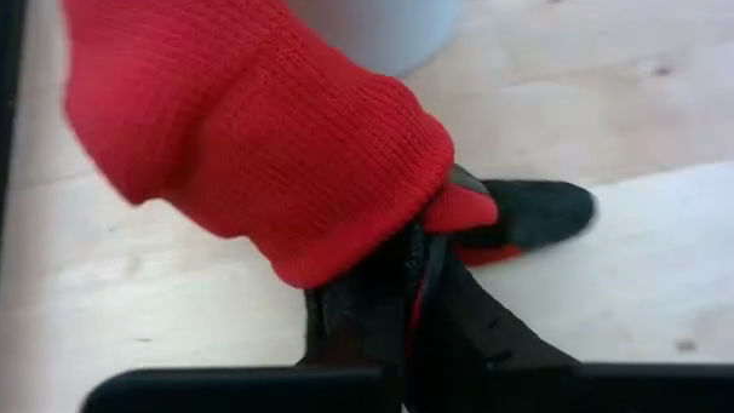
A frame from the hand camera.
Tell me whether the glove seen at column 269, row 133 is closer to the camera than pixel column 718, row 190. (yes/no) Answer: yes
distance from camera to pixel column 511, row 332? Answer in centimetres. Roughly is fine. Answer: 7
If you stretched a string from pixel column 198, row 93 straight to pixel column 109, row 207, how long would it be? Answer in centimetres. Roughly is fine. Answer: 10
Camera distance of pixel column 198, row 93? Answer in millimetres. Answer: 71
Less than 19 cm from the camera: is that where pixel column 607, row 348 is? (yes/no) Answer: yes
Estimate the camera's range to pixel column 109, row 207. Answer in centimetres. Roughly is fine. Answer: 15
